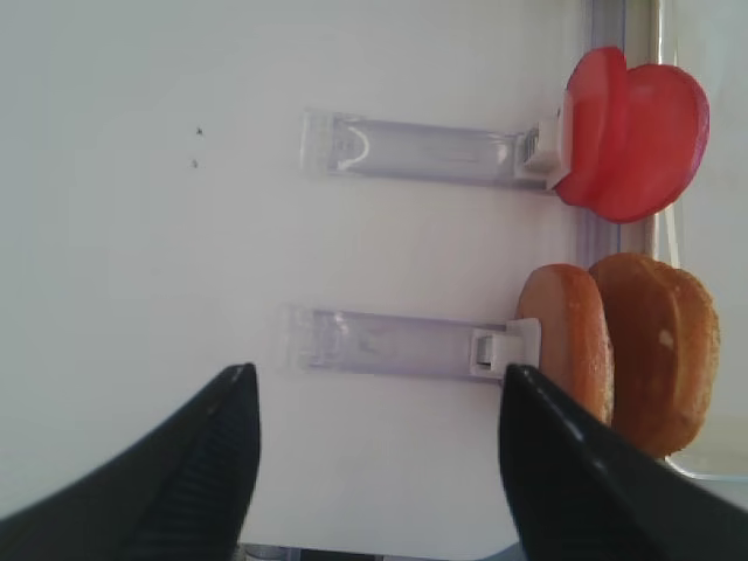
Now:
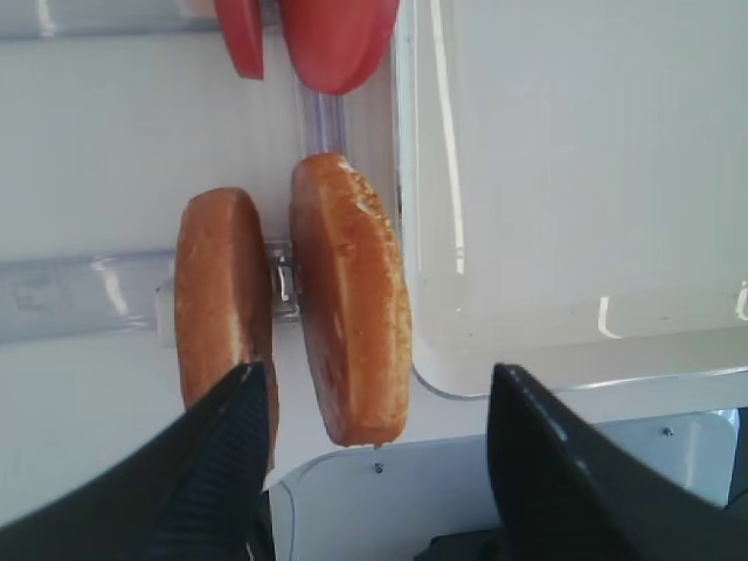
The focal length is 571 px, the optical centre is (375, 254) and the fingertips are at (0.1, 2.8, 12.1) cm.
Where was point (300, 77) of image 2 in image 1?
[600, 211]
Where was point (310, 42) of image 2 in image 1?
[620, 189]
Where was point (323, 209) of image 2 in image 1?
[648, 270]
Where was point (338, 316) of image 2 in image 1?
[667, 330]
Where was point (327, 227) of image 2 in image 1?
[655, 278]
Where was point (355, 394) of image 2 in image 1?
[680, 384]
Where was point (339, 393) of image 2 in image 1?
[654, 402]
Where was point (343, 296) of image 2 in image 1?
[675, 314]
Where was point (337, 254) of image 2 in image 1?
[669, 291]
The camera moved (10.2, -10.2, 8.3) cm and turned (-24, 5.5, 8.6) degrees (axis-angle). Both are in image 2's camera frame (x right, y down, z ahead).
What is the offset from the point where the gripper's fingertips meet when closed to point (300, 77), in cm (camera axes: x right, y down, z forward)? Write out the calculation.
Match in image 1: (600, 211)
Lens distortion: small
Corrected for the turn = (600, 211) rotated by (24, -5.5, -8.6) degrees = (536, -82)
Parallax in x = 536 - 300 = 236 px
Pixels from centre = 536 - 375 = 161 px
Depth = (focal length * move right - pixels from centre * move ahead) / parallax = (571 * 10.2 - 161 * 8.3) / 236 = (5824.2 - 1336.3) / 236 = 4487.9 / 236 = 19.0 cm
Right of the camera = (x - centre x) * depth / focal length = (300 - 375) * 19.0 / 571 = -2.5 cm
Down from the camera = (y - centre y) * depth / focal length = (77 - 254) * 19.0 / 571 = -5.9 cm
Offset = (right, down, depth) - fingertips = (-2.5, -5.9, 19.0) - (0.1, 2.8, 12.1) = (-2.6, -8.7, 6.9) cm
Would the fingertips close on that exact spot? no
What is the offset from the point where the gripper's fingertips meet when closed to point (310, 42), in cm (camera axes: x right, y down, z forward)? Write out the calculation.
Match in image 1: (620, 189)
Lens distortion: small
Corrected for the turn = (620, 189) rotated by (24, -5.5, -8.6) degrees = (558, -113)
Parallax in x = 558 - 310 = 248 px
Pixels from centre = 558 - 375 = 183 px
Depth = (focal length * move right - pixels from centre * move ahead) / parallax = (571 * 10.2 - 183 * 8.3) / 248 = (5824.2 - 1518.9) / 248 = 4305.3 / 248 = 17.4 cm
Right of the camera = (x - centre x) * depth / focal length = (310 - 375) * 17.4 / 571 = -2.0 cm
Down from the camera = (y - centre y) * depth / focal length = (42 - 254) * 17.4 / 571 = -6.5 cm
Offset = (right, down, depth) - fingertips = (-2.0, -6.5, 17.4) - (0.1, 2.8, 12.1) = (-2.1, -9.3, 5.3) cm
Would the fingertips close on that exact spot? no
